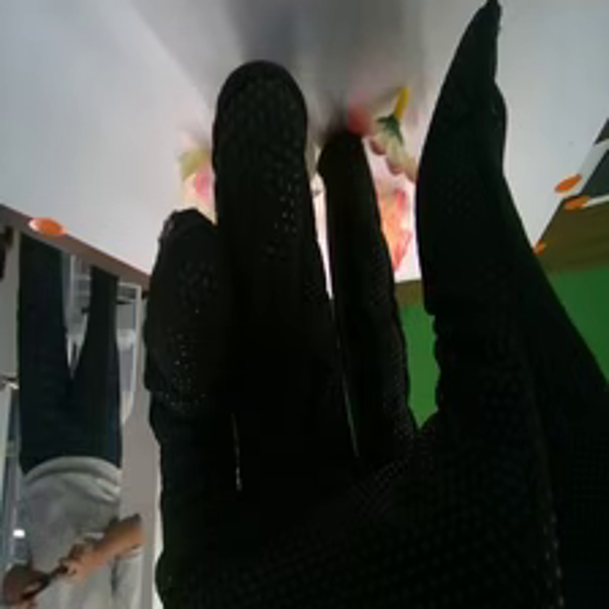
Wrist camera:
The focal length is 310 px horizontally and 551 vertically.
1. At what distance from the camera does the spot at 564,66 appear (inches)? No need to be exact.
Roughly 5 inches from the viewpoint.
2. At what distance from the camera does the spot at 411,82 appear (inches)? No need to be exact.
Roughly 5 inches from the viewpoint.
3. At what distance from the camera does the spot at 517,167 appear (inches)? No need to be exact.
Roughly 7 inches from the viewpoint.
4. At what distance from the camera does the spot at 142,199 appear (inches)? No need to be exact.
Roughly 7 inches from the viewpoint.
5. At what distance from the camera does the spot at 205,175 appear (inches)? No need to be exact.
Roughly 6 inches from the viewpoint.
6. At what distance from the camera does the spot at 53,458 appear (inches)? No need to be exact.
Roughly 46 inches from the viewpoint.
